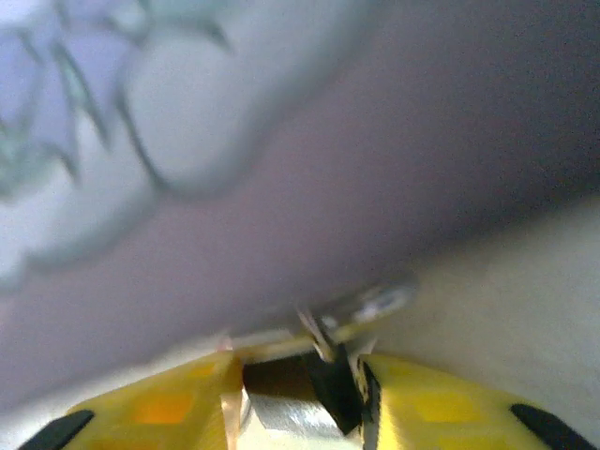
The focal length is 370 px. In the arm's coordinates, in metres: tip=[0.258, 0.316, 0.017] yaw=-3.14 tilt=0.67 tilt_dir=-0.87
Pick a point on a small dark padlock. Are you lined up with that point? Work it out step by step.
Small dark padlock: at (334, 389)
Going straight down, the gripper lands at: (301, 365)
Gap right in the picture ≈ 0.011 m
Gap up in the picture ≈ -0.002 m
Picture right, in the arm's axes = (cos(yaw), sin(yaw)) = (cos(-3.14), sin(-3.14)) = (-1.000, -0.002)
Picture up, in the arm's axes = (-sin(yaw), cos(yaw)) = (0.002, -1.000)
Move = gap right × picture right + gap up × picture up = 0.011 × (-1.000, -0.002) + (-0.002) × (0.002, -1.000) = (-0.011, 0.002) m
New position = tip + move = (0.258, 0.316) + (-0.011, 0.002) = (0.247, 0.318) m
Distance to move = √((-0.011)² + 0.002²) = 0.011 m
Lined up (within 0.02 m)? 0.011 < 0.02, so yes
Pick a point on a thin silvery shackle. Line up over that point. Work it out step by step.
Thin silvery shackle: at (375, 303)
Going straight down, the gripper lands at: (301, 365)
Gap right in the picture ≈ 0.018 m
Gap up in the picture ≈ 0.016 m
Picture right, in the arm's axes = (cos(yaw), sin(yaw)) = (cos(-3.14), sin(-3.14)) = (-1.000, -0.002)
Picture up, in the arm's axes = (-sin(yaw), cos(yaw)) = (0.002, -1.000)
Move = gap right × picture right + gap up × picture up = 0.018 × (-1.000, -0.002) + 0.016 × (0.002, -1.000) = (-0.018, -0.016) m
New position = tip + move = (0.258, 0.316) + (-0.018, -0.016) = (0.240, 0.300) m
Distance to move = √((-0.018)² + (-0.016)²) = 0.024 m
Lined up to begin with (within 0.02 m)? 0.024 ≥ 0.02, so no
